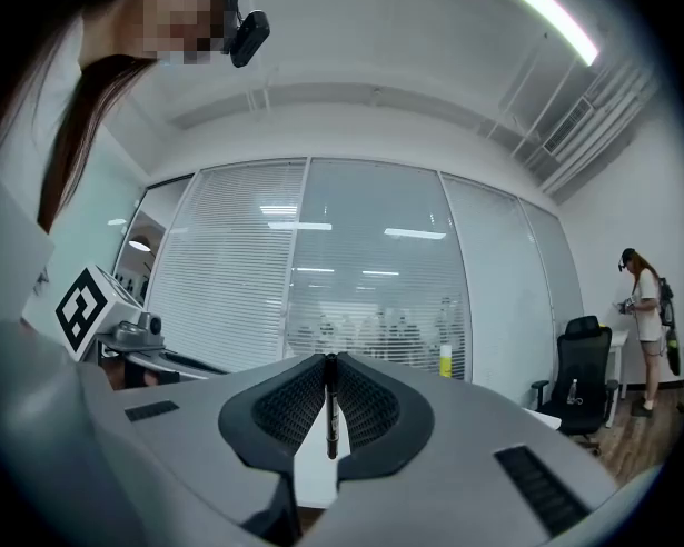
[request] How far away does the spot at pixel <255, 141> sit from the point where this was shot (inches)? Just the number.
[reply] 46.8
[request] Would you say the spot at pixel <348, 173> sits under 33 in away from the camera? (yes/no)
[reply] no
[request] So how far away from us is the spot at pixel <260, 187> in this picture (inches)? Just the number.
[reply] 42.1
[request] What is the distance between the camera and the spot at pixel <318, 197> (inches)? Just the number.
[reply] 41.3
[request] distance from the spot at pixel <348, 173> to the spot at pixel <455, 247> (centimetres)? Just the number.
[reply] 90.7
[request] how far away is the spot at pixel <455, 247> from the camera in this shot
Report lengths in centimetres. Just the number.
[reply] 98.0
